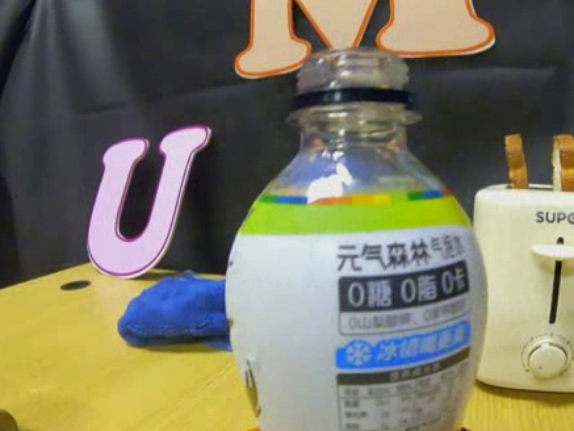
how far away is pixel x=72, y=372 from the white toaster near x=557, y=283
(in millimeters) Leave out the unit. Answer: 442
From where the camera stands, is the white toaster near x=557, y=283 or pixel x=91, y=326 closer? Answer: white toaster near x=557, y=283
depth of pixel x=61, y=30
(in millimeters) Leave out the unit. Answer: 961
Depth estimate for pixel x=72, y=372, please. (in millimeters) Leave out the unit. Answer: 363
